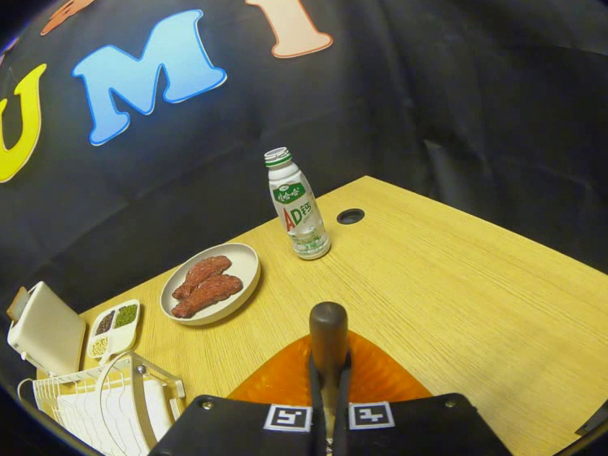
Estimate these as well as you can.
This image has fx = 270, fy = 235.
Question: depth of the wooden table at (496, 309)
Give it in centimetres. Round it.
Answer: 23 cm.

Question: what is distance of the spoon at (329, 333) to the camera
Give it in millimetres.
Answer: 94 mm.

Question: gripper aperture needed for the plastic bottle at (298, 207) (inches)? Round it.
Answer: 2 in.

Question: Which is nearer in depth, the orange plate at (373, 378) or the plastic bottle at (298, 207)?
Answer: The orange plate.

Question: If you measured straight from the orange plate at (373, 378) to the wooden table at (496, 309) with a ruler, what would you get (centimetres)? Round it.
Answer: 20 cm.

